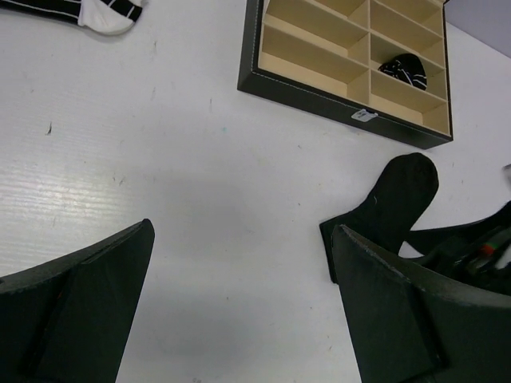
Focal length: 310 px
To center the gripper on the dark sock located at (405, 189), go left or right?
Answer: right
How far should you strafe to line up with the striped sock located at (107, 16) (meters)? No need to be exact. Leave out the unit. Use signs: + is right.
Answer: -0.15
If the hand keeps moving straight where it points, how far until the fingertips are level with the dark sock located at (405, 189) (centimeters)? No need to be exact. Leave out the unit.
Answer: 23
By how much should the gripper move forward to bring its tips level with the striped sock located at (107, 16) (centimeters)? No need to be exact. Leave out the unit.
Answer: 26
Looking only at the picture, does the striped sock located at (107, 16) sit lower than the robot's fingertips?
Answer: no
